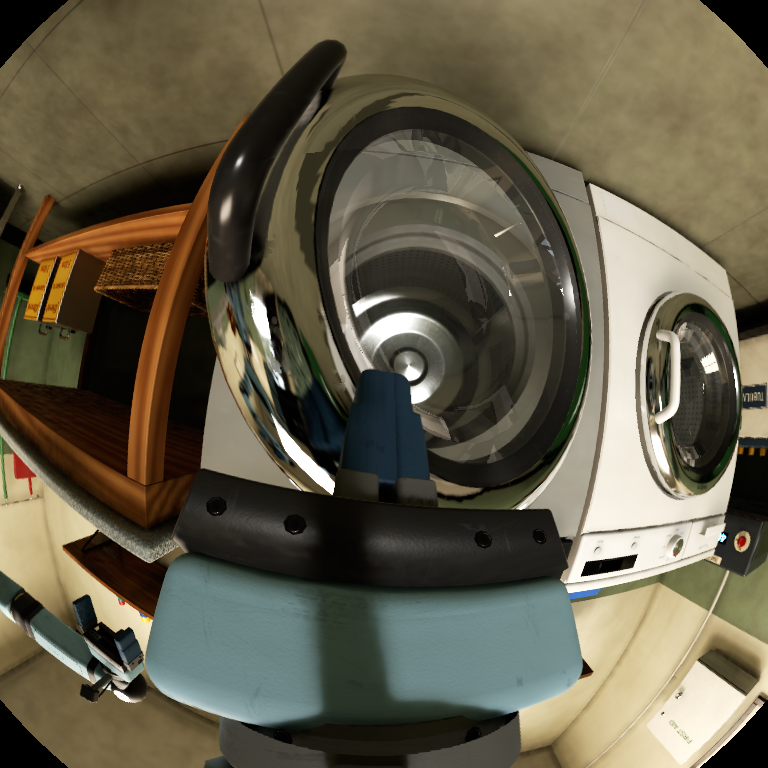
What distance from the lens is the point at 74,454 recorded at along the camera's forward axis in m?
0.358

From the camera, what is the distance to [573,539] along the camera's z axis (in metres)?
0.403

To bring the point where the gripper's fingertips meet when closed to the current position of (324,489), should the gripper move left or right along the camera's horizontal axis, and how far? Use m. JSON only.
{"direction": "left", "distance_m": 0.027}

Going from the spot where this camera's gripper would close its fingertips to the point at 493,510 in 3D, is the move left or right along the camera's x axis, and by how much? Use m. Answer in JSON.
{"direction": "right", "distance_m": 0.032}

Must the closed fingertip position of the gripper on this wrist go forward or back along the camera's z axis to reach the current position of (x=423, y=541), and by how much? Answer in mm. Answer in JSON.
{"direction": "back", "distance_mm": 72}

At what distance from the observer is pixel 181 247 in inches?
15.16

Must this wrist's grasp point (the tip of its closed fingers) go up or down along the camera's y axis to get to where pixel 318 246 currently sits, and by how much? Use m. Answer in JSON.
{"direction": "up", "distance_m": 0.080}

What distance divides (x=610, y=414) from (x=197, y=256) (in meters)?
0.745

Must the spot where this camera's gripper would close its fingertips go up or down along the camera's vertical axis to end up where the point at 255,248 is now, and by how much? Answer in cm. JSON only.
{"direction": "up", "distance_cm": 6.9}

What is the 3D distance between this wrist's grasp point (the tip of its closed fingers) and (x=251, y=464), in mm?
332

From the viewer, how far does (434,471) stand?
183 mm

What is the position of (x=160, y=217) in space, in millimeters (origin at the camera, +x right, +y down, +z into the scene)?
(-460, -343, 427)

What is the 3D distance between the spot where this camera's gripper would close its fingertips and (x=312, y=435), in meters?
0.033

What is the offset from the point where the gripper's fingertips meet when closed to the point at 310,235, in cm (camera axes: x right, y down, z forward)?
(-3.3, -8.3, 0.1)

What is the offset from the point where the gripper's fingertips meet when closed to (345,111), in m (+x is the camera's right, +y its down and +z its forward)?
(-0.021, -0.181, 0.002)

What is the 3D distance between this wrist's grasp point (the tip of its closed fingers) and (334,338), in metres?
0.040

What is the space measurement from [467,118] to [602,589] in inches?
65.25

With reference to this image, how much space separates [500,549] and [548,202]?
1.271 feet

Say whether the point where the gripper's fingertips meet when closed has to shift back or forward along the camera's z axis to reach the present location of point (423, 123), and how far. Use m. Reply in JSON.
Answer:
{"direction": "forward", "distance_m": 0.059}

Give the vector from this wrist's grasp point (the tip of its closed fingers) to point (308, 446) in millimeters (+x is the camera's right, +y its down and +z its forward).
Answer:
(-31, 19, 2)
